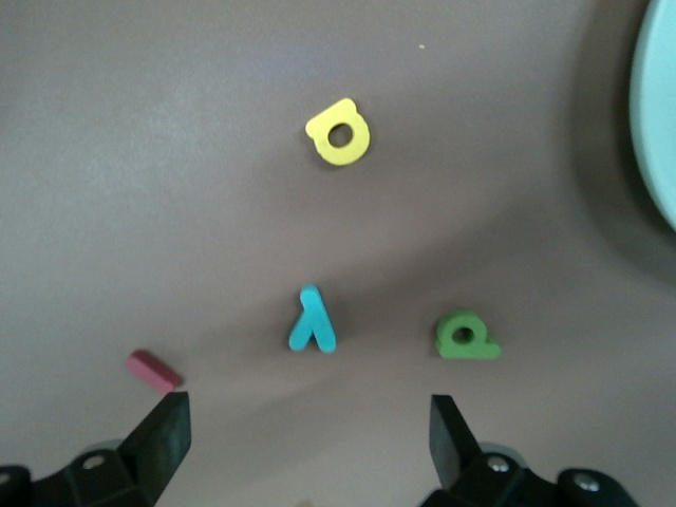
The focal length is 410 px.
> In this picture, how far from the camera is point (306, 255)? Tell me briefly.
Looks like 7.9 inches.
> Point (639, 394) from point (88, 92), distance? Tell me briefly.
Just about 12.7 inches.
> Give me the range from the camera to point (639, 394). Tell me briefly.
Roughly 9.1 inches from the viewpoint.
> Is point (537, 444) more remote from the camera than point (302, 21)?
yes
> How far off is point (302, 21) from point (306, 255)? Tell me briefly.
Roughly 4.1 inches in a straight line.
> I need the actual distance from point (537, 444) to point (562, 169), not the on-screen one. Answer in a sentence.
That's roughly 6.2 inches.
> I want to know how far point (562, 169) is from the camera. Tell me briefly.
Estimated at 7.7 inches.
